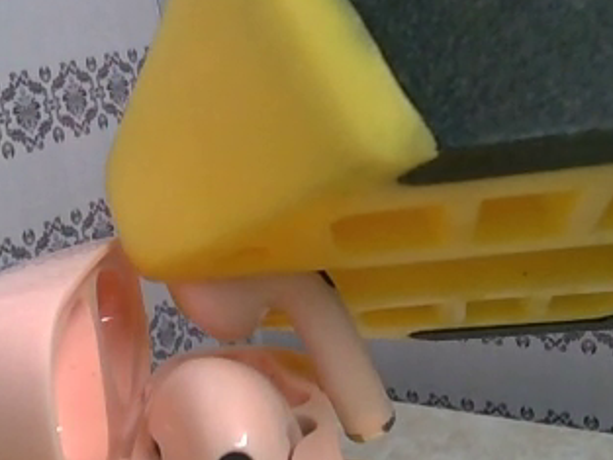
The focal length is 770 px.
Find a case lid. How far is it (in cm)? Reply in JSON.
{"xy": [40, 359], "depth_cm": 6.1}
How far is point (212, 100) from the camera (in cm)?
6.9
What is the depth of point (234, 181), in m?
0.066
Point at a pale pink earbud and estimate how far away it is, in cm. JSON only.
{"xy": [222, 427], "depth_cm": 6.4}
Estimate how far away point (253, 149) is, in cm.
6.4
